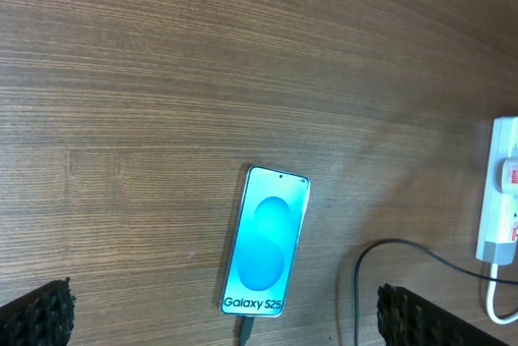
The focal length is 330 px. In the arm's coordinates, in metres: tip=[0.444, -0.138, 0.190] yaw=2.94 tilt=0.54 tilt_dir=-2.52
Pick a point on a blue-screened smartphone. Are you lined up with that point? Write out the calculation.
Blue-screened smartphone: at (275, 193)
Spot straight below the gripper: (141, 207)
Gap right in the picture ≈ 0.128 m
Gap up in the picture ≈ 0.009 m
Picture right, in the arm's axes = (cos(yaw), sin(yaw)) = (cos(2.94), sin(2.94)) = (-0.980, 0.200)
Picture up, in the arm's axes = (-sin(yaw), cos(yaw)) = (-0.200, -0.980)
Move = gap right × picture right + gap up × picture up = 0.128 × (-0.980, 0.200) + 0.009 × (-0.200, -0.980) = (-0.127, 0.017) m
Goal = tip + move = (0.444, -0.138) + (-0.127, 0.017) = (0.317, -0.121) m
Length of the move = √((-0.127)² + 0.017²) = 0.128 m
Lined up (within 0.02 m)? 0.128 ≥ 0.02, so no
